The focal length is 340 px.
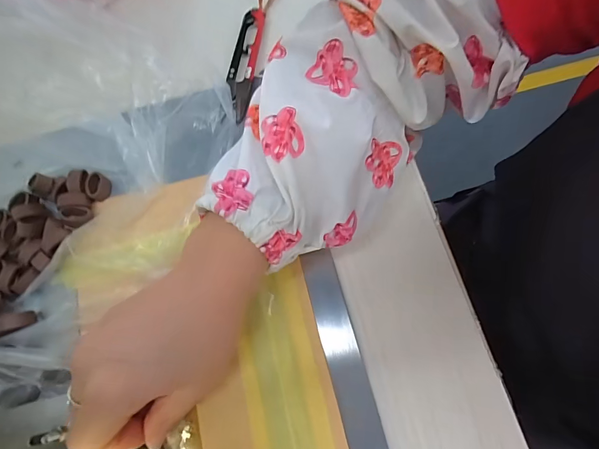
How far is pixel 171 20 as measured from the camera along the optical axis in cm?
32.6

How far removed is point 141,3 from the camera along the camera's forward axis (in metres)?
0.315

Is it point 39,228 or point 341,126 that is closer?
point 341,126

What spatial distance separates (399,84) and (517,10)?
0.192 feet

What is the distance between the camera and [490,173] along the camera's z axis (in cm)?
45.4

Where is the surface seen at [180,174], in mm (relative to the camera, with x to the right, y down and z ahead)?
(-91, -38, 260)

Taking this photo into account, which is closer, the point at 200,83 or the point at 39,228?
the point at 39,228

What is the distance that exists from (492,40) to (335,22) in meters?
0.081

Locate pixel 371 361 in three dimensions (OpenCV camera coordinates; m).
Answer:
(0.046, 0.088, 0.213)

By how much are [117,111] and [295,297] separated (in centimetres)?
19.2

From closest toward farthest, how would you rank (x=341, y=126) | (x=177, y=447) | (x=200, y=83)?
(x=341, y=126) < (x=177, y=447) < (x=200, y=83)

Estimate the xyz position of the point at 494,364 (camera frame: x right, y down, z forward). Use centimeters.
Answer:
(12.1, 8.6, 20.5)

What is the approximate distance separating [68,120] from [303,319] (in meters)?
0.229

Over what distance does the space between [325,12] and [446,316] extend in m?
0.200

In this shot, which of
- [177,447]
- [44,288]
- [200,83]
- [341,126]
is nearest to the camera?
[341,126]

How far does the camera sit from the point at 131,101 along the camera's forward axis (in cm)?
25.6

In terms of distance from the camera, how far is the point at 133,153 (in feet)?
0.846

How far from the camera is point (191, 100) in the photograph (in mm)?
269

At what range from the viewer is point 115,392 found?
0.480ft

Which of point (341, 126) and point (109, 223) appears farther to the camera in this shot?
point (109, 223)

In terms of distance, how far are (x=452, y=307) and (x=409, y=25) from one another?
0.545ft

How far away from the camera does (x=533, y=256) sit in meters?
0.238

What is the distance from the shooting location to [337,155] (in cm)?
17.5
